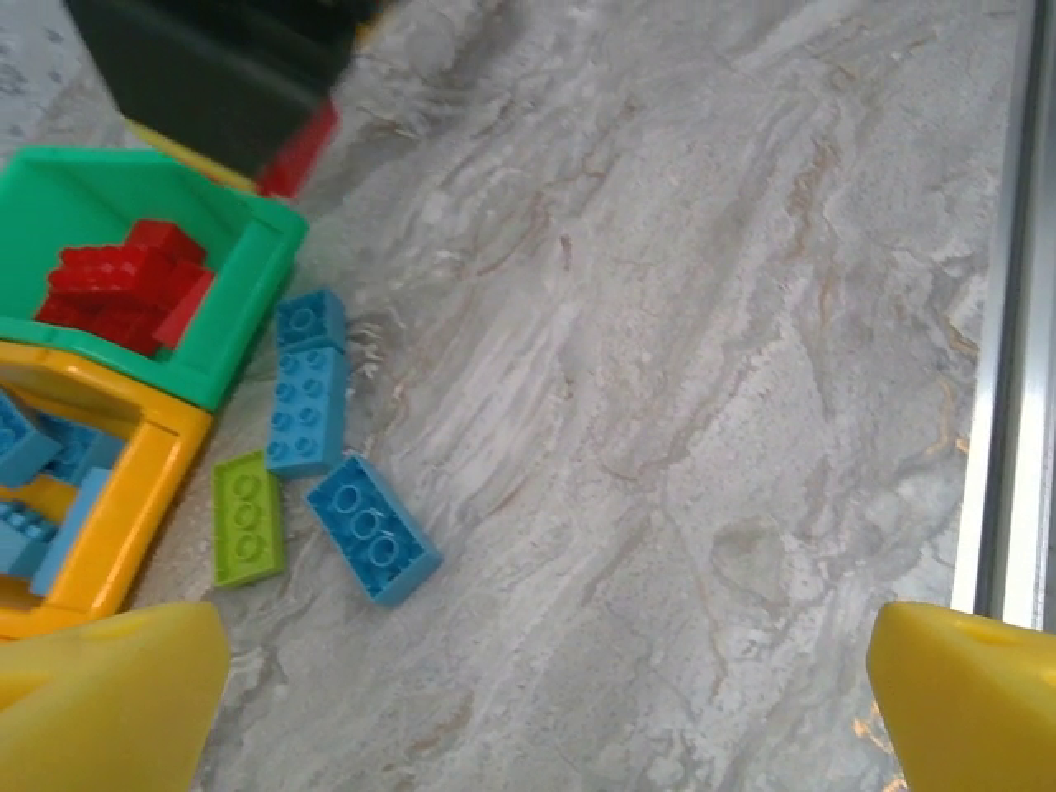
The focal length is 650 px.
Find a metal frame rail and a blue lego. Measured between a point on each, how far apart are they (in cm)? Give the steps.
Metal frame rail: at (1007, 330), depth ≈ 27.4 cm
Blue lego: at (372, 528), depth ≈ 28.9 cm
Difference across the image ≈ 28.9 cm
Depth difference = 28.9 - 27.4 = 1.5 cm
Total distance = sqrt(difference across the image^2 + depth difference^2) = sqrt(28.9^2 + 1.5^2) = 28.9 cm
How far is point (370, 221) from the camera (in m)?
0.393
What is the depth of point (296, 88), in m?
0.148
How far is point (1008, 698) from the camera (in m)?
0.066
